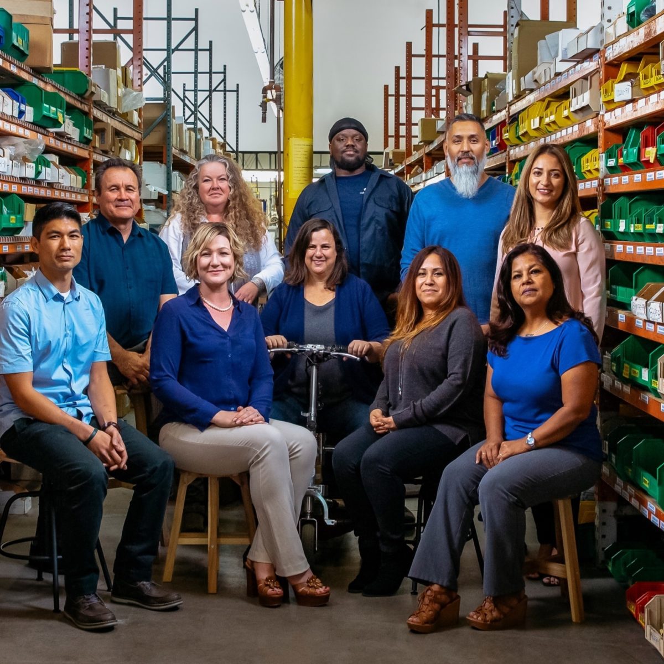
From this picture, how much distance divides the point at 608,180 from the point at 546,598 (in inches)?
75.6

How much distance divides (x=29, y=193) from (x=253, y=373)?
2.68m

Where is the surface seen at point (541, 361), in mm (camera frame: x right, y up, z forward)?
(819, -116, 3455)

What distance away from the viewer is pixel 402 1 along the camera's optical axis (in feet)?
60.6

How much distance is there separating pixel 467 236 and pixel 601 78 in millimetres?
1008

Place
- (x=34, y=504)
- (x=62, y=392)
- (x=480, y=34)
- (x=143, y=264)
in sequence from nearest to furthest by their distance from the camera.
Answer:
(x=62, y=392) < (x=143, y=264) < (x=34, y=504) < (x=480, y=34)

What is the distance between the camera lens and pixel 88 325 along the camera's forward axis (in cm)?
363

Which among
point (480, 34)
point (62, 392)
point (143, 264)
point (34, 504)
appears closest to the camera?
point (62, 392)

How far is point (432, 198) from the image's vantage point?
14.2ft

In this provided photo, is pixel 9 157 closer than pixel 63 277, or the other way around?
pixel 63 277

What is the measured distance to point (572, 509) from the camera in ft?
13.2

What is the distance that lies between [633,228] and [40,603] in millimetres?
2973

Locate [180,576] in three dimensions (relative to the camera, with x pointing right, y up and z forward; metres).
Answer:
(-0.69, -1.11, 4.00)

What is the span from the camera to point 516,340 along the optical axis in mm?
3582

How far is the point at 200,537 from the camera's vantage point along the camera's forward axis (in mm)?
3865

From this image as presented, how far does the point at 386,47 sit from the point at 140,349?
1627 centimetres

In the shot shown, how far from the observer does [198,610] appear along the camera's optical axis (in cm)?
359

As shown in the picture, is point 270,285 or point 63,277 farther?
point 270,285

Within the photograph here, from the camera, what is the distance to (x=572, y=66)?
16.0 ft

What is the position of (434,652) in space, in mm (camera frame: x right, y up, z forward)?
(369, -1153, 3176)

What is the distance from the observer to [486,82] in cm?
722

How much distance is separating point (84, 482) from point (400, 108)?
58.1ft

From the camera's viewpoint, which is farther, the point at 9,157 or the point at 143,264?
the point at 9,157
